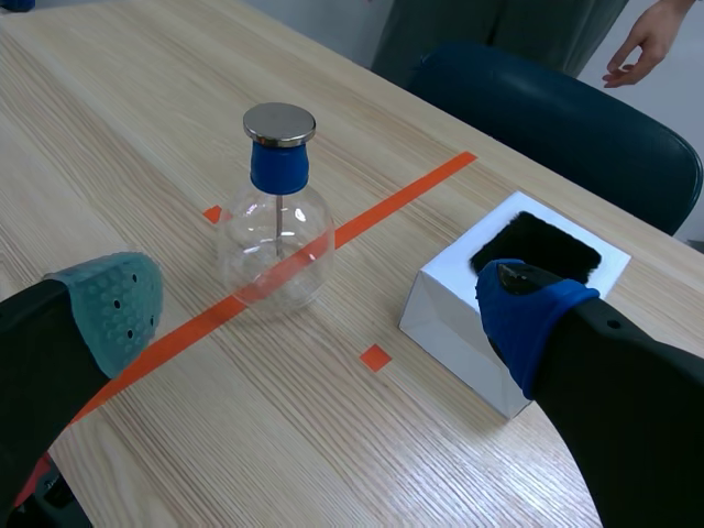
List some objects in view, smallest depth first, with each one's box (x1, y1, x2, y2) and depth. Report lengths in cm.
- clear glass bottle: [218, 103, 334, 312], 30.3 cm
- white box: [399, 193, 630, 418], 32.2 cm
- black brush: [470, 211, 602, 284], 34.9 cm
- dark blue chair: [409, 43, 703, 234], 58.2 cm

